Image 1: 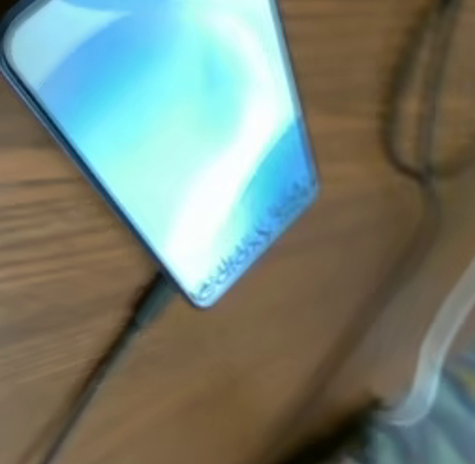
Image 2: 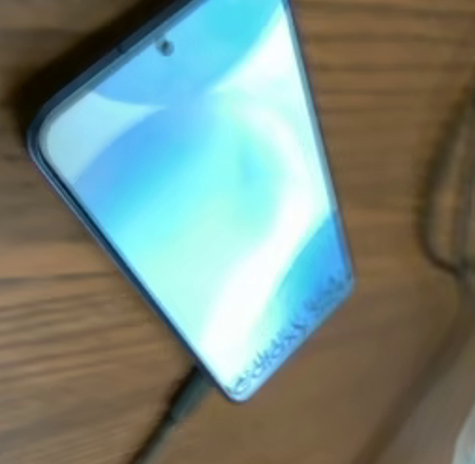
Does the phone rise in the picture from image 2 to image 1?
Yes.
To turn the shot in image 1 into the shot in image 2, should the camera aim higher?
Yes.
